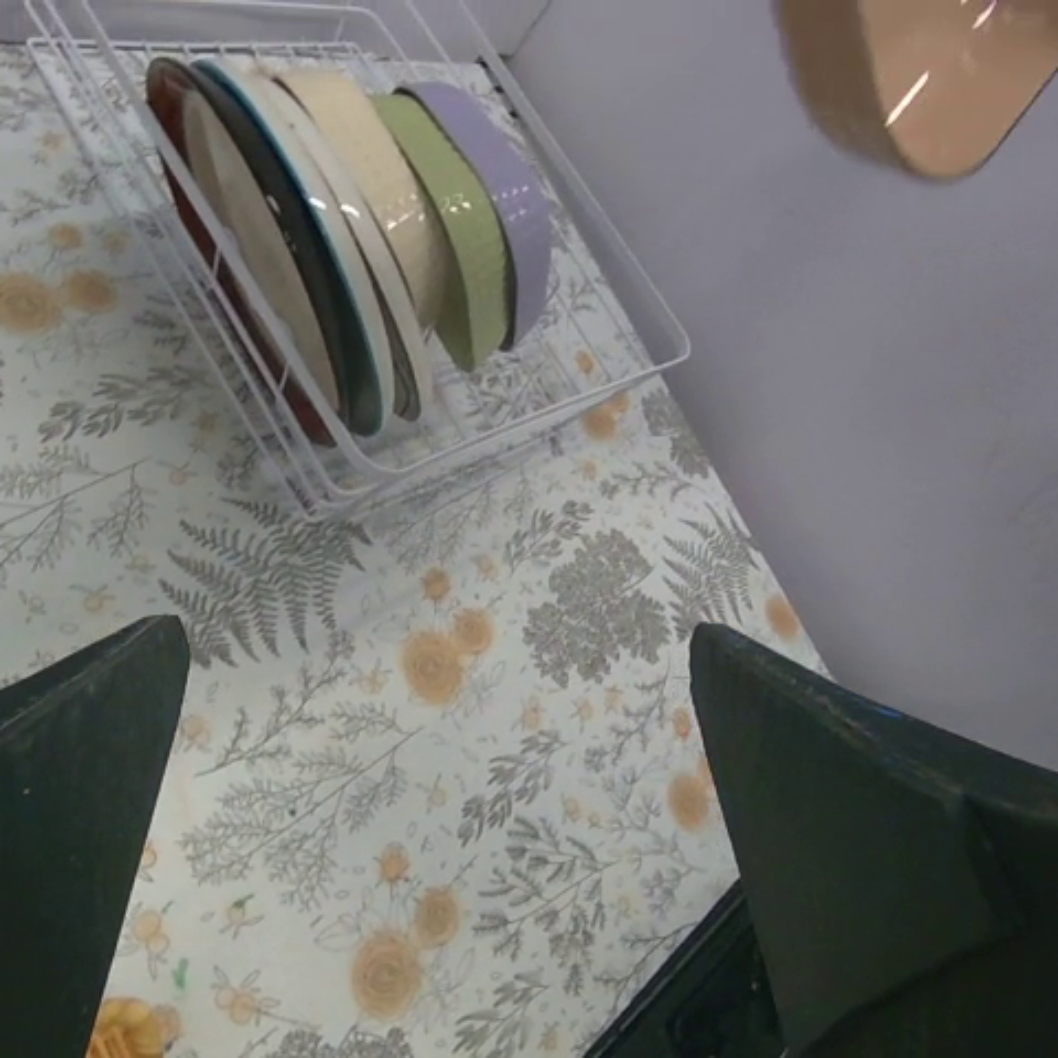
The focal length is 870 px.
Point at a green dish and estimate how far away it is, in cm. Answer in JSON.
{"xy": [472, 325], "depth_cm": 46.0}
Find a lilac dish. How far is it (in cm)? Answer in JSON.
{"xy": [512, 181], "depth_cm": 44.1}
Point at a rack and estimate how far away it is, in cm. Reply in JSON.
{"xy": [609, 314], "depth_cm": 77.2}
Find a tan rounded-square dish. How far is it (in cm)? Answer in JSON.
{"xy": [913, 82], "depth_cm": 22.5}
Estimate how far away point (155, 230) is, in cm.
53.9
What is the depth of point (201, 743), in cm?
44.0
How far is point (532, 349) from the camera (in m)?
0.70
